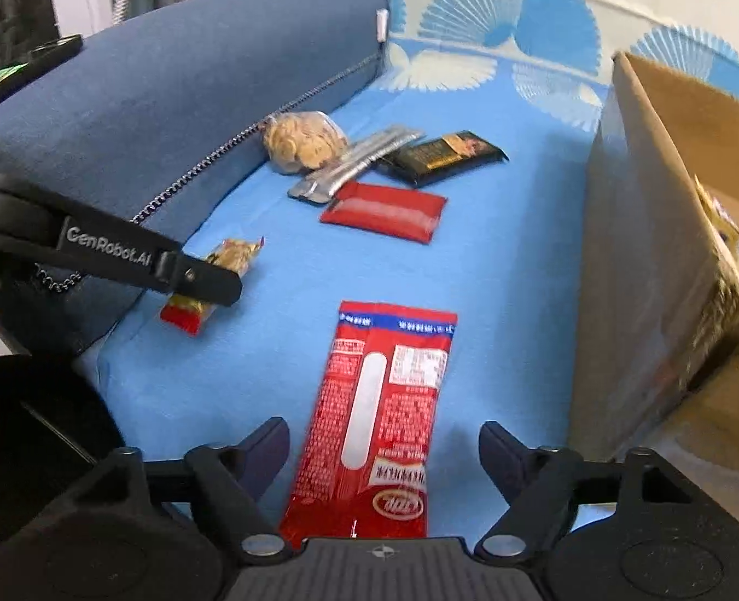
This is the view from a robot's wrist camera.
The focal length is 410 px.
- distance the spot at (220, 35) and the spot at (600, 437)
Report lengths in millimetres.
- about 379 millimeters
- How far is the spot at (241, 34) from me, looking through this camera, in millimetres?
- about 294 millimeters
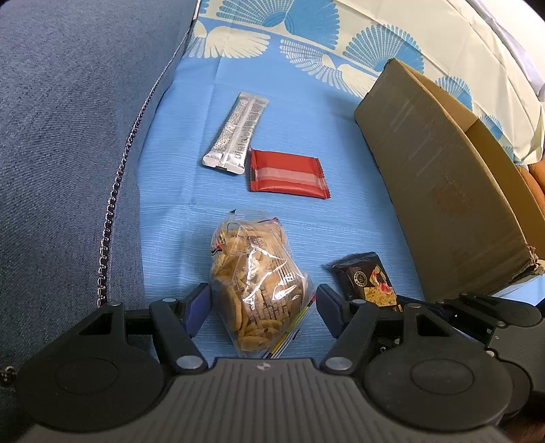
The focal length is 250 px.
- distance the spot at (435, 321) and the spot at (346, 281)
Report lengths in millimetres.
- about 123 millimeters
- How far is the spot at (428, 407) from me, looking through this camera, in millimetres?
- about 37 millimeters
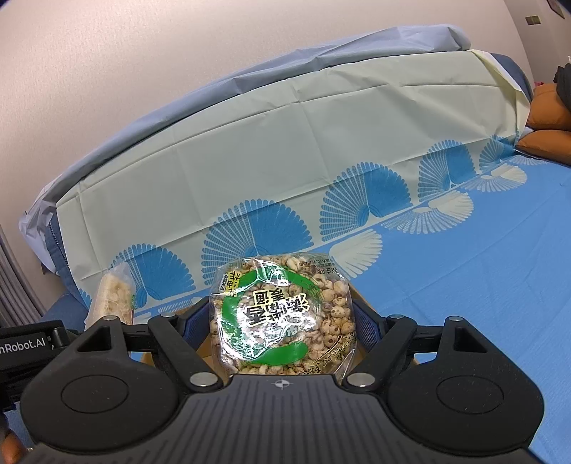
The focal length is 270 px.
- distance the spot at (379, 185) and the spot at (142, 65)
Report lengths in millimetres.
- about 781 millimeters
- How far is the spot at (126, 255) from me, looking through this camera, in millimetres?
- about 585 millimeters
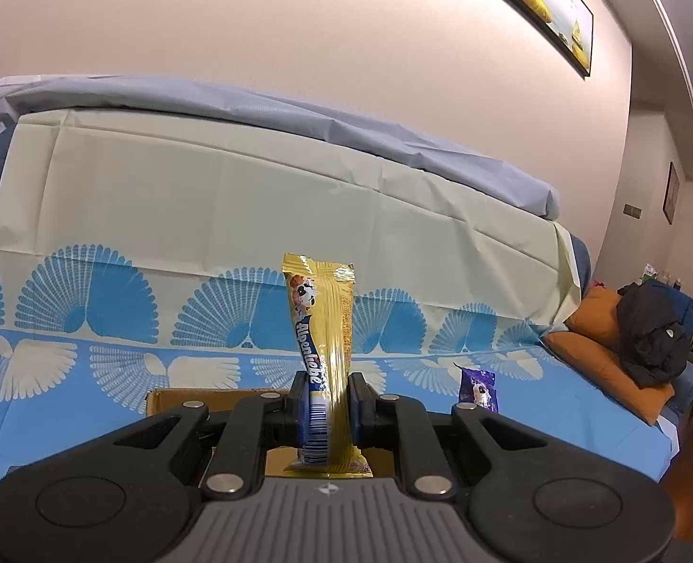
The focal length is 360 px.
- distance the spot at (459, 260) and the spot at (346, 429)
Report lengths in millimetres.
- about 790 millimeters
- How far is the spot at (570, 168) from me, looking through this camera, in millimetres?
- about 1260 millimeters
